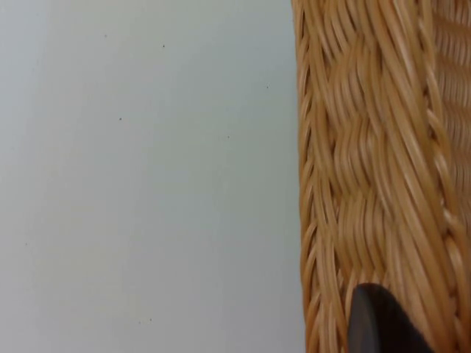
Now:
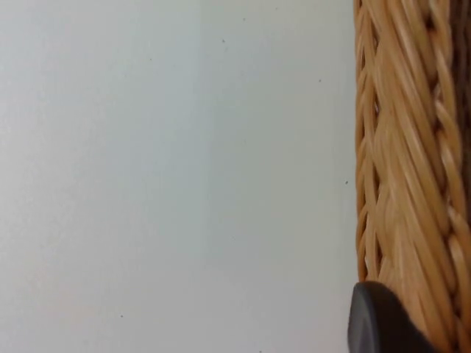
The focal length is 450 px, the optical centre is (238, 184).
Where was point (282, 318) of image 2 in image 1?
[41, 231]
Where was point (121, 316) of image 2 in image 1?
out of view
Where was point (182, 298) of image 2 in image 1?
out of view
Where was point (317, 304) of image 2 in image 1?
[75, 222]
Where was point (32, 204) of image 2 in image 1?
out of view
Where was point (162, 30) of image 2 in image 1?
out of view
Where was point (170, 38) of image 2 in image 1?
out of view
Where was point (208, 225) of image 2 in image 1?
out of view
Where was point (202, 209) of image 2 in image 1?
out of view
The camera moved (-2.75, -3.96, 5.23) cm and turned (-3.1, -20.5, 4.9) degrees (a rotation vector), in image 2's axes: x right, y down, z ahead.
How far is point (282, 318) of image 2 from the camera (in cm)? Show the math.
Match in image 1: (41, 231)
Lens distortion: small
Without the rotation = (41, 231) rotated by (3.1, 20.5, -4.9) degrees = (217, 212)
Parallax in y = 212 - 318 = -106 px
Pixels from centre = 212 - 184 = 28 px
Depth = (focal length × move down - pixels from centre × move ahead) / parallax = (450 × (-3.96) - 28 × 5.23) / (-106) = (-1782 - 146.44) / (-106) = -1928.44 / (-106) = 18.2 cm
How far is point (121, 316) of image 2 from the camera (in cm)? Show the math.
Match in image 1: out of view, so can't triangulate
Depth by eye ≈ 17.2 cm
